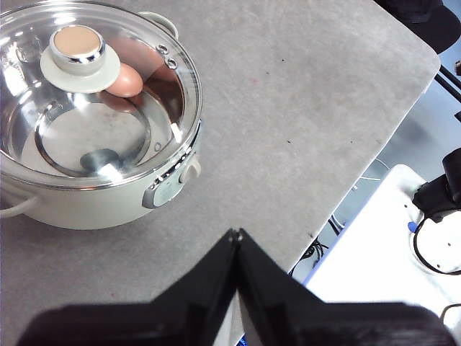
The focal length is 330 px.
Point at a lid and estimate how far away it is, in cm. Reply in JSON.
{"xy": [109, 138], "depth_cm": 44.0}
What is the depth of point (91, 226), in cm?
37.1
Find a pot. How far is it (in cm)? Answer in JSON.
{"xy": [101, 205], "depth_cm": 32.6}
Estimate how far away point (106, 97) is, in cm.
44.9
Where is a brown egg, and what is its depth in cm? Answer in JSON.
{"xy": [126, 80], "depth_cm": 42.0}
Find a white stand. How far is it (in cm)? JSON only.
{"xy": [389, 252], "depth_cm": 51.5}
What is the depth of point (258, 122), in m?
0.549
